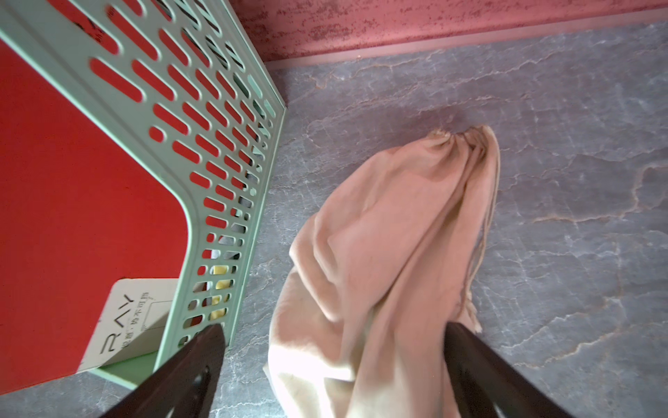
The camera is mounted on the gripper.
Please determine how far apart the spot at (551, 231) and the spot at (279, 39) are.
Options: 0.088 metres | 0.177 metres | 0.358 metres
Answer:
0.358 metres
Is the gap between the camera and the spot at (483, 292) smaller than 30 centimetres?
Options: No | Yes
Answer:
Yes
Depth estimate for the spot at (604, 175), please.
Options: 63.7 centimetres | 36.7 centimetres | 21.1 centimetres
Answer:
21.1 centimetres
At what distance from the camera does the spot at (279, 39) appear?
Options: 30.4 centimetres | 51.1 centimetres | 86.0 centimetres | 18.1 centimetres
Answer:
30.4 centimetres
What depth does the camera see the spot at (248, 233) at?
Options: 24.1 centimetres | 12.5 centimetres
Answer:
24.1 centimetres
